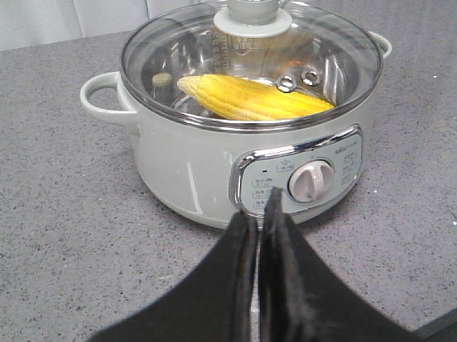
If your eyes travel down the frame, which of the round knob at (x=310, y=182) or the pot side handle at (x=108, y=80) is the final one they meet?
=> the round knob
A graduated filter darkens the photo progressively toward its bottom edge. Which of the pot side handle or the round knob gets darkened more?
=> the round knob
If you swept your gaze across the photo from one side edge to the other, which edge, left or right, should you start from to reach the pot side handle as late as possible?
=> right
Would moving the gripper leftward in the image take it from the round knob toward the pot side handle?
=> yes
